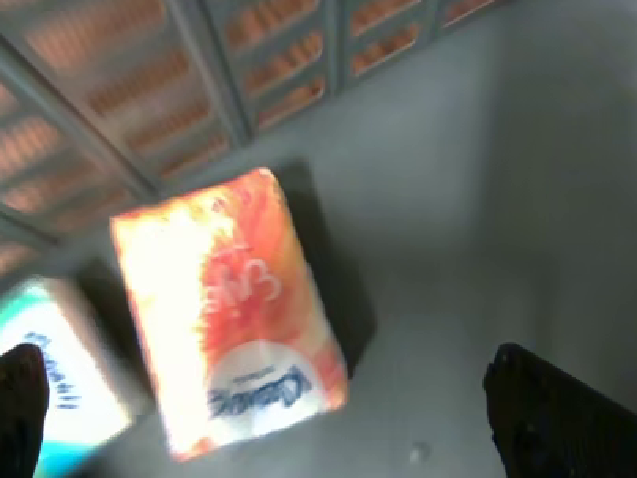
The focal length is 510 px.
Only counting the approach direction, the snack bag near x=238, y=344 is forward of the fingertip plane by 1.6 inches.
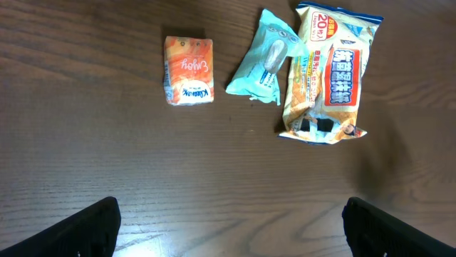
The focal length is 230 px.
Only counting the approach direction, the snack bag near x=336, y=31 is forward of the fingertip plane by 10.4 inches.
